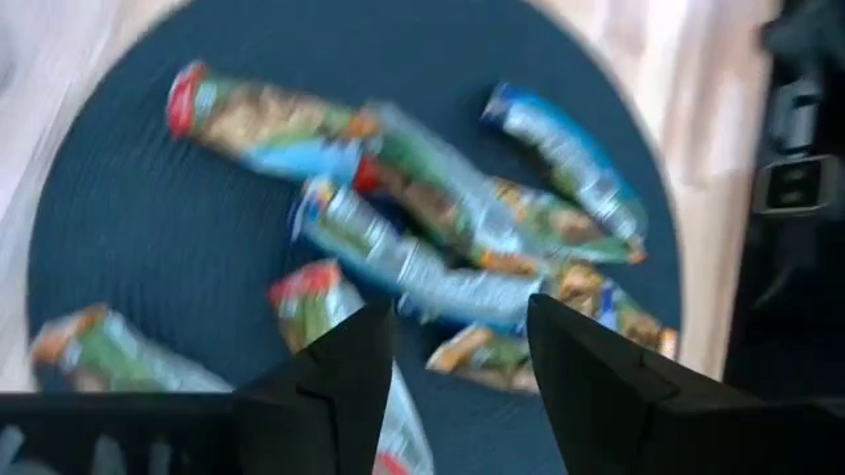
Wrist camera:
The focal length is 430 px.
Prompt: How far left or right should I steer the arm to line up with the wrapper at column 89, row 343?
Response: 5.9 inches left, more or less.

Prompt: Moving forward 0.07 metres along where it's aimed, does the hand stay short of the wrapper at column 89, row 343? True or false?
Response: False

